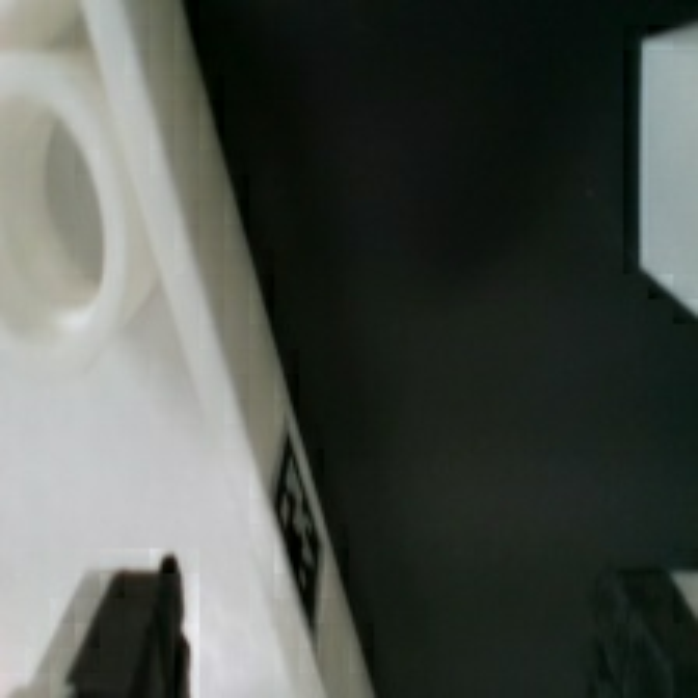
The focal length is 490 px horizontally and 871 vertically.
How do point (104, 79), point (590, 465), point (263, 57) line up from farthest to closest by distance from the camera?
point (590, 465)
point (263, 57)
point (104, 79)

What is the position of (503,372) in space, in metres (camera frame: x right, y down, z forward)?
(0.039, 0.004, 0.127)

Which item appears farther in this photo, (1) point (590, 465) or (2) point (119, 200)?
(1) point (590, 465)

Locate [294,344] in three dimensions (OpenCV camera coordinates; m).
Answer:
(-0.015, 0.000, 0.125)

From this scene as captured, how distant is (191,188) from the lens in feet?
0.32

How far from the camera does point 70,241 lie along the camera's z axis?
0.12 metres

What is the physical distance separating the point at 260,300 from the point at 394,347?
34 mm

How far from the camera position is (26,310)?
98 mm

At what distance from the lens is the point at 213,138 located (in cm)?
11.3

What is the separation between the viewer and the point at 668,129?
107 millimetres

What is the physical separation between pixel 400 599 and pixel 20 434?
0.342 feet

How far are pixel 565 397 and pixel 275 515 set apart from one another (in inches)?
3.04

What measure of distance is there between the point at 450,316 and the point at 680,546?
77 mm

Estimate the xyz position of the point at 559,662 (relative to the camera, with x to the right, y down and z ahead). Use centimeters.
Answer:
(6.0, 5.2, 14.5)

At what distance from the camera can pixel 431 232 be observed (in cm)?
12.0

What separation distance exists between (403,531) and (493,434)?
0.094ft

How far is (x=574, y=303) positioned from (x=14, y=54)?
0.12 metres

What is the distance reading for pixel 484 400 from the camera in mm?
129

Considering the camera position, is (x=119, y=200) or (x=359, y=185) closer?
(x=119, y=200)

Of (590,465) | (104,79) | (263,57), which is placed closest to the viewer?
(104,79)

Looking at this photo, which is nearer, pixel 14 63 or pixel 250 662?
pixel 14 63

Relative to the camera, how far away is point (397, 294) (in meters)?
0.12

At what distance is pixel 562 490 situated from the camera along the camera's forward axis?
134 mm
